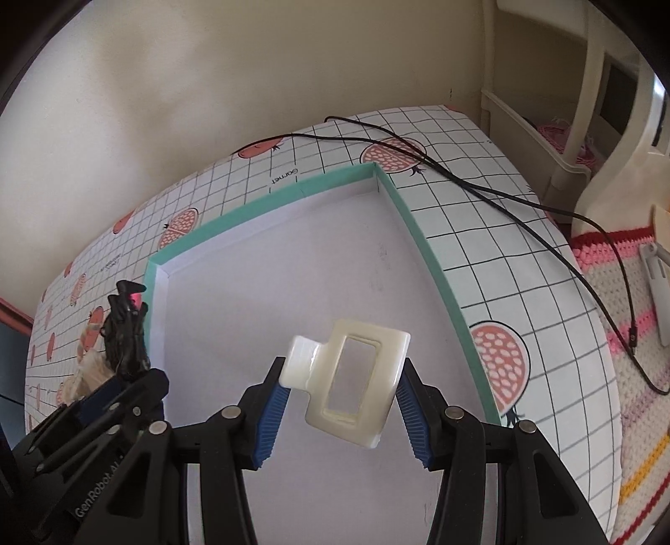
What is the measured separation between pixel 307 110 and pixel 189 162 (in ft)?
0.715

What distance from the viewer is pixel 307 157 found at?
251mm

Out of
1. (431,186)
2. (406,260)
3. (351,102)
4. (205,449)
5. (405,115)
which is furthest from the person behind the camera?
(351,102)

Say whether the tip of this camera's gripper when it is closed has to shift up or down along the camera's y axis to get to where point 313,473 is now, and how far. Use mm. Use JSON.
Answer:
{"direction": "down", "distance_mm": 69}

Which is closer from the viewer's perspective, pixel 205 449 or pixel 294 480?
pixel 205 449

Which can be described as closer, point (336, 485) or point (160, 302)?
point (336, 485)

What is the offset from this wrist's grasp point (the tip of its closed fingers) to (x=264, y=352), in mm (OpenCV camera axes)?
(-51, 2, 35)

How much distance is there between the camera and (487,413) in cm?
10.4

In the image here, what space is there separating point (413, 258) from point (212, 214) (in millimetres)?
216

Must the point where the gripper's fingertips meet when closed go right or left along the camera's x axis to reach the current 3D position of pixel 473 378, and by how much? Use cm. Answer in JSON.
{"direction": "right", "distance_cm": 6.9}

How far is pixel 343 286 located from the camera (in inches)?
6.75

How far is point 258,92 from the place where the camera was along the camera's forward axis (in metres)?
0.271

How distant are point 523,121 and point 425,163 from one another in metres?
0.179

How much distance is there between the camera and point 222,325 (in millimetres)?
181

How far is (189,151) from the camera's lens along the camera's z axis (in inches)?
12.92

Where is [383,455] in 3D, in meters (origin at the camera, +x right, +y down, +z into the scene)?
(0.025, 0.090, 0.123)

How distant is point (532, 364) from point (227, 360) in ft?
0.674

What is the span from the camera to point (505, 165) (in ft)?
0.629

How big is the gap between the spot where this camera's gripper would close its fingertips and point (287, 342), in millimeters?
49

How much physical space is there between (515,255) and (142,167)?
1.802ft

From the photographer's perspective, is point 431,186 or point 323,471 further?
point 431,186

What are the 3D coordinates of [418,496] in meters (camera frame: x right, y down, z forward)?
(0.045, 0.113, 0.107)

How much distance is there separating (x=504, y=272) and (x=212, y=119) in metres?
0.424

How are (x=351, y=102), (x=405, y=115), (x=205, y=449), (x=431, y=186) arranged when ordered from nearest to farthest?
(x=205, y=449), (x=431, y=186), (x=405, y=115), (x=351, y=102)

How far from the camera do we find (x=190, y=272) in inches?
8.31

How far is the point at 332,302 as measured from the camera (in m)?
0.169

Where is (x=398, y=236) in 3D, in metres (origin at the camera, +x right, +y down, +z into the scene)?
(0.043, -0.042, 0.178)
